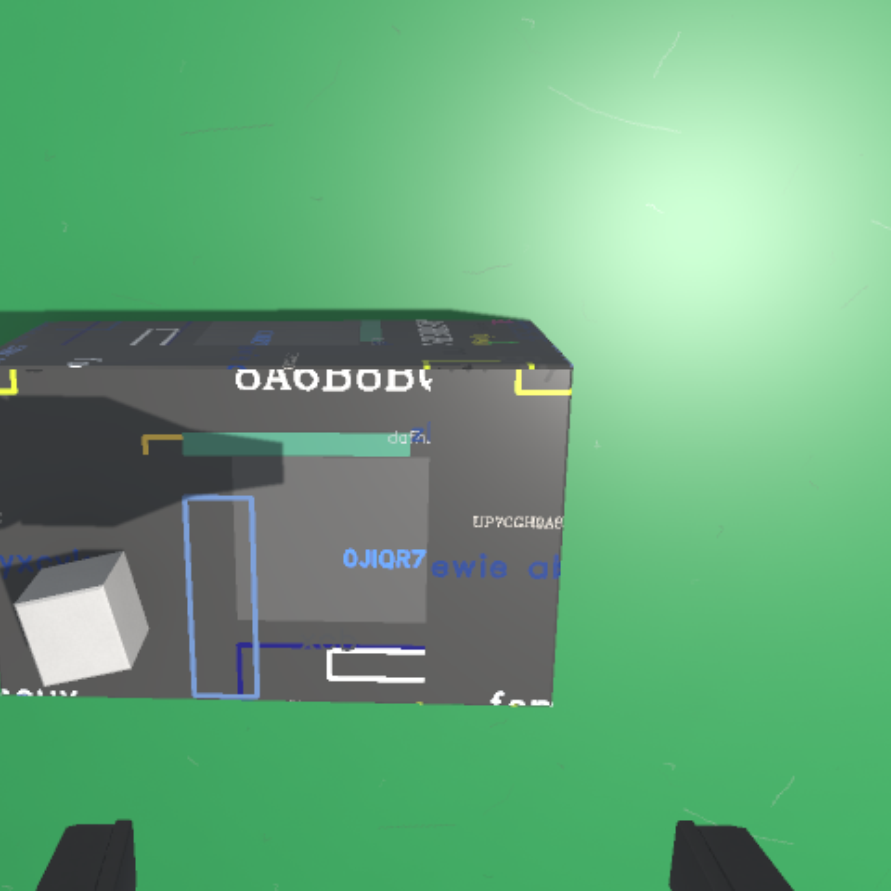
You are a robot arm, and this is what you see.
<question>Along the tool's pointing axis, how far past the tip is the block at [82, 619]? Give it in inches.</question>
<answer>4.7 in</answer>
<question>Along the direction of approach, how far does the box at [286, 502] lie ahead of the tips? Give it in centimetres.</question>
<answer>13.9 cm</answer>
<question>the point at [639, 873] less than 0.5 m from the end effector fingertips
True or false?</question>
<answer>true</answer>
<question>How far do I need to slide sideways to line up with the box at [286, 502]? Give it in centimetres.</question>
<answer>left by 1.7 cm</answer>
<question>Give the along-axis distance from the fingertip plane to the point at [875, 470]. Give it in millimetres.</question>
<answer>196 mm</answer>
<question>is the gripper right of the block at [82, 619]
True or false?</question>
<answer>true</answer>
